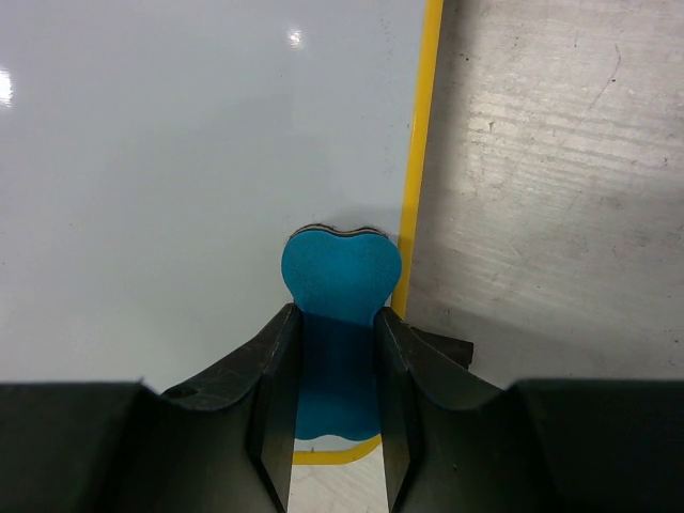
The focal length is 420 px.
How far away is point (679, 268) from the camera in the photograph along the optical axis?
0.426 feet

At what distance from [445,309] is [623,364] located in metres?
0.064

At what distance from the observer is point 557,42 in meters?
0.140

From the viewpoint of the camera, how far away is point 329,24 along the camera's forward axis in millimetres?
135

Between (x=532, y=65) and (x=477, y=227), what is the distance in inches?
2.34

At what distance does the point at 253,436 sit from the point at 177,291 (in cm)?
10.8

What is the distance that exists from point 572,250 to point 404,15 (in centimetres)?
9.7

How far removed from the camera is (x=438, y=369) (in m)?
0.086

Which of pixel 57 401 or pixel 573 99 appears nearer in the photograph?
pixel 57 401

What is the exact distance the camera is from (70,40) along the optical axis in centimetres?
13.7

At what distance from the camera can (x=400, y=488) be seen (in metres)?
0.077

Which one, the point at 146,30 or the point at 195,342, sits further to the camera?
the point at 195,342

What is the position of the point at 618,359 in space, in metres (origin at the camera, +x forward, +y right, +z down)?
(0.142, 0.095, 0.036)

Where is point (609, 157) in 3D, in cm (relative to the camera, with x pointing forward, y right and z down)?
(13.6, 8.8, -3.2)

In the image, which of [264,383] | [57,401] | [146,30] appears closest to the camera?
[57,401]

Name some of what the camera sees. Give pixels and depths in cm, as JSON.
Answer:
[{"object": "blue eraser", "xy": [340, 280], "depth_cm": 13.3}, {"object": "board", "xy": [161, 159], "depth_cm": 14.6}]

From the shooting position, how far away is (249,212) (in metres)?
0.150

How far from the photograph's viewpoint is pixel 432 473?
0.061 meters
